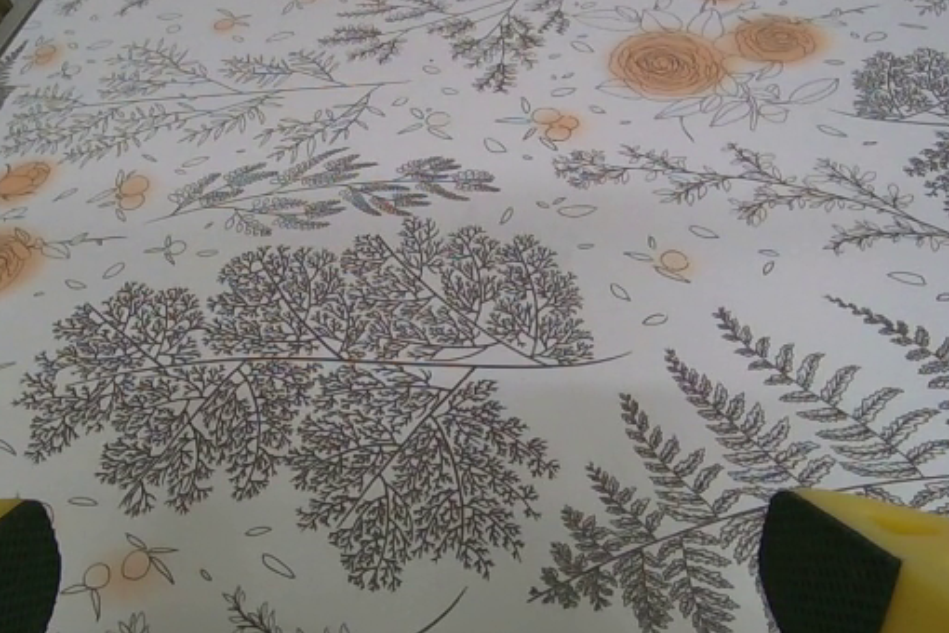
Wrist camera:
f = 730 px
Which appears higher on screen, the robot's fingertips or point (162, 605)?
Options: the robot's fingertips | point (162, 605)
the robot's fingertips
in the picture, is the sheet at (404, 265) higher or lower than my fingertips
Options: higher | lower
higher
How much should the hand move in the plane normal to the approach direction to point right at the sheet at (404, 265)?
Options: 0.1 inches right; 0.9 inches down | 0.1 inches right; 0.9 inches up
0.1 inches right; 0.9 inches down
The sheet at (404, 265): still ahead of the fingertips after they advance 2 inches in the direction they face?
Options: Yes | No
Yes
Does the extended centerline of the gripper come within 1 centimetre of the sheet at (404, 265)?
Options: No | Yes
No
